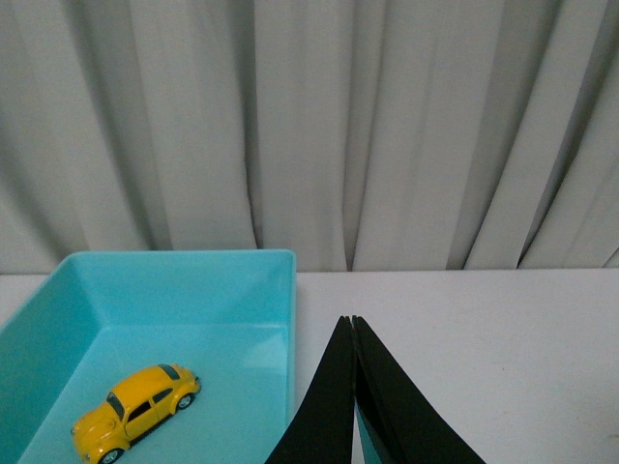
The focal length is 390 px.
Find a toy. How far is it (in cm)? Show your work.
Location: (160, 391)
Edges: (115, 386), (149, 430)
Span in pixels = √((149 − 115)² + (430 − 386)²) = 56 px
Physical span ≈ 4.8 cm
Distance = focal length × physical span / span in pixels = 390 × 4.8 / 56 = 33.4 cm
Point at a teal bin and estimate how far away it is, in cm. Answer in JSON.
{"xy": [112, 314], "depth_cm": 44.5}
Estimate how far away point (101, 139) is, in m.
0.427
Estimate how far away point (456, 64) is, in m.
0.395
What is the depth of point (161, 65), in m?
0.388
